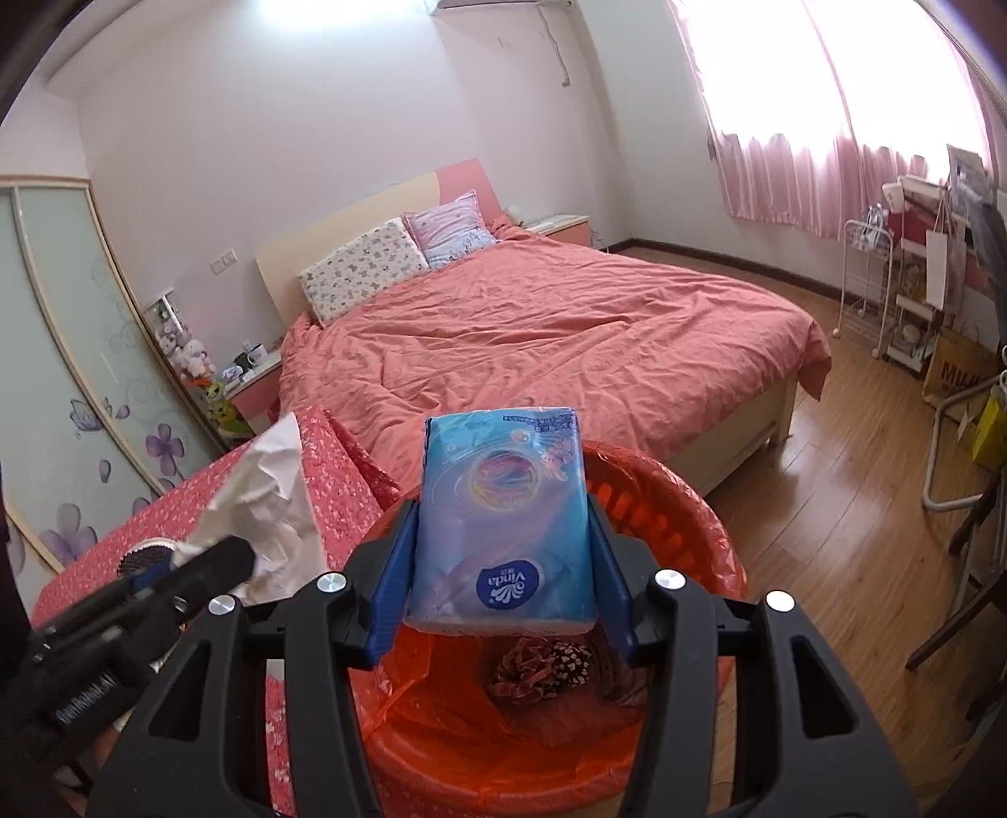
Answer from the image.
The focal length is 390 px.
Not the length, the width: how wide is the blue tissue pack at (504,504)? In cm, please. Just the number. 4.6
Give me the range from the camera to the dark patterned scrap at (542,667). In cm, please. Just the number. 34.4
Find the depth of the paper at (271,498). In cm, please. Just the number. 11.9
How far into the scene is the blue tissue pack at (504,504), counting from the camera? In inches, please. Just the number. 4.0
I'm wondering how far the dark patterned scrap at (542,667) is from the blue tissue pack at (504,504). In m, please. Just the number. 0.348
